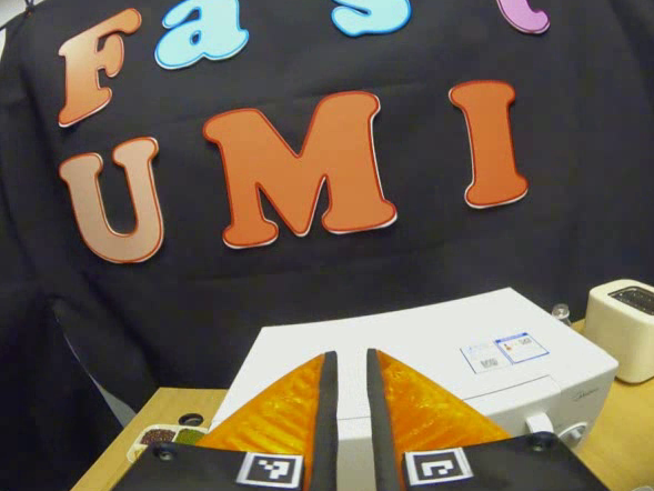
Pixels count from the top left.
The surface at (64, 133) and the surface at (583, 288) sit about 1.339 meters from each other.
A string stretched from the surface at (482, 14) to the surface at (168, 266) would measure 0.969 meters.
The estimated depth of the surface at (168, 266) from the camera is 0.722 meters.
The scene depth at the surface at (625, 73) is 0.543 meters.
The distance from the camera to the surface at (583, 288) is 0.705 meters.
The range from the camera to the surface at (237, 248) is 0.706 meters.
